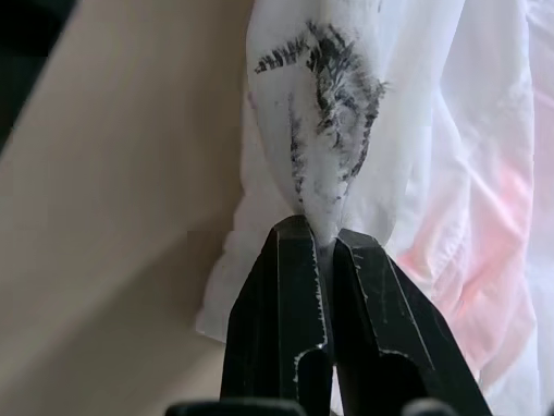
> Find the distance between the point at 238,347 and the camera. No need to be exact.
62 millimeters
> Depth comparison between the point at 311,153 and the point at 164,131: which is farther?
the point at 164,131
> Say the depth of the point at 302,187. No need to be exact.
77 millimeters
